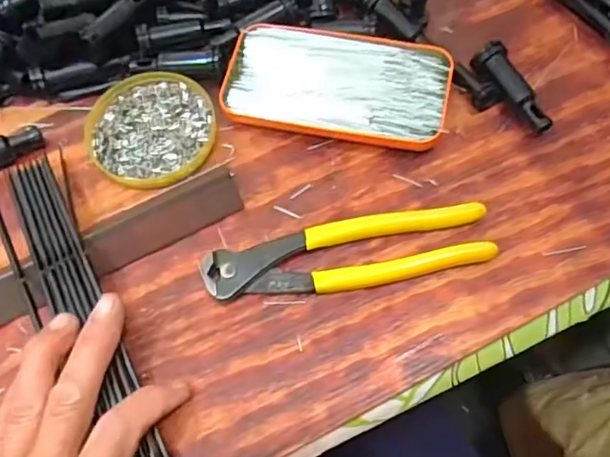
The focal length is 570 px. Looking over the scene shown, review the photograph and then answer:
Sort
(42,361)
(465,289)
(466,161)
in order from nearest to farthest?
1. (42,361)
2. (465,289)
3. (466,161)

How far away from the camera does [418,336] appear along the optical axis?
319mm

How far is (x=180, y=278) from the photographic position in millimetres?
342

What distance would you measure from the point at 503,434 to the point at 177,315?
869 millimetres

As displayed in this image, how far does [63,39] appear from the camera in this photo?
0.39 metres

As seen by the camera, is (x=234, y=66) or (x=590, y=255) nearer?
(x=590, y=255)

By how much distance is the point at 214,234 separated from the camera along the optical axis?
35.2 cm

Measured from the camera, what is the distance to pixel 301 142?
1.237ft

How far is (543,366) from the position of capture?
1.02 meters

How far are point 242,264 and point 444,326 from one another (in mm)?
119

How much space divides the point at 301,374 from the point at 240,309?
0.05m

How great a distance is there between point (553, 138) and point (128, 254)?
27.7cm

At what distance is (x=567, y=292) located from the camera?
12.88 inches

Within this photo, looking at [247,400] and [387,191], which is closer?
[247,400]

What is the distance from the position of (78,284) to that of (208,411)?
102mm

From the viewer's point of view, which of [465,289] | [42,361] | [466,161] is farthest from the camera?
[466,161]

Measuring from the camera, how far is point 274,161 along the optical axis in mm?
371

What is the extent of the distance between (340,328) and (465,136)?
15.2cm

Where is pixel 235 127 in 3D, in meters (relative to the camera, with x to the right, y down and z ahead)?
(-0.047, -0.068, 0.384)

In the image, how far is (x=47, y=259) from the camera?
329 mm

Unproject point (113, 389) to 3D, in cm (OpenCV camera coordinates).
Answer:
(-10.0, 8.4, 29.9)

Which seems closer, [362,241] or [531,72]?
[362,241]

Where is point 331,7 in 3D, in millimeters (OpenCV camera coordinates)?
(19, -154, 400)
